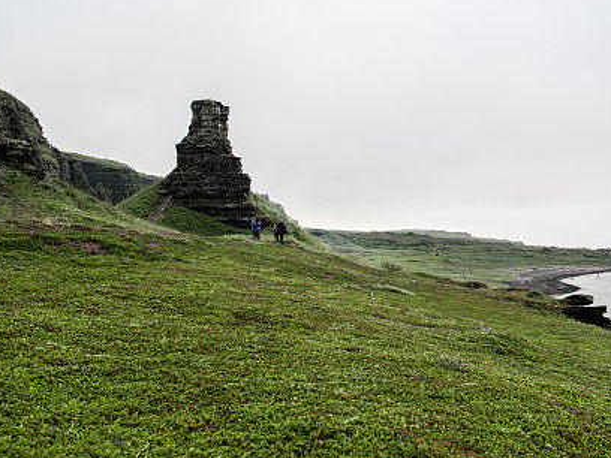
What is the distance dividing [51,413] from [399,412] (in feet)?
25.1

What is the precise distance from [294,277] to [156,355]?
22.2 metres

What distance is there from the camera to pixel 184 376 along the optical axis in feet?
40.0

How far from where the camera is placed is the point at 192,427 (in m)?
9.60

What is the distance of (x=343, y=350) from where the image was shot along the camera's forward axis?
1595 cm

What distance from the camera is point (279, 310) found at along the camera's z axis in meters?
21.3

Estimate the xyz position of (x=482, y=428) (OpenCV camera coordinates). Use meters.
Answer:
(4.68, 5.19, 10.18)

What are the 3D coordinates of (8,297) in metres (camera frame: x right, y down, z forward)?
(-10.60, 2.58, 18.52)

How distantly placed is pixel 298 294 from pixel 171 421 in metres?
18.2

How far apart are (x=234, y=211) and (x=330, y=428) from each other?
72.0 m

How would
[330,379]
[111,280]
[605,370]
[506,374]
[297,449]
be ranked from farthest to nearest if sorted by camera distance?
[111,280], [605,370], [506,374], [330,379], [297,449]

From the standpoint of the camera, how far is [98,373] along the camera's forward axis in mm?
12112

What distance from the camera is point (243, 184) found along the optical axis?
81954 mm

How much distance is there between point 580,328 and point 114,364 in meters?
37.1

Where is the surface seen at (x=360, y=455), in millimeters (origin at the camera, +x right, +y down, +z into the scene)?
(1271, 4729, 8727)

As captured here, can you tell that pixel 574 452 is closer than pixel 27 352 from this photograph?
Yes

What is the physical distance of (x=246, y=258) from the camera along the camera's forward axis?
41.2 m

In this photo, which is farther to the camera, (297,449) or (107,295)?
(107,295)

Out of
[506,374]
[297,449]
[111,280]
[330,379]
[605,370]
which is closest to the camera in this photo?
[297,449]

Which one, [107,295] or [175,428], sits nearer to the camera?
[175,428]

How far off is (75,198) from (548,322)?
52941 millimetres

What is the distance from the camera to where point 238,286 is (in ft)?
87.5

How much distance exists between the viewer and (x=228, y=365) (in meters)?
13.2
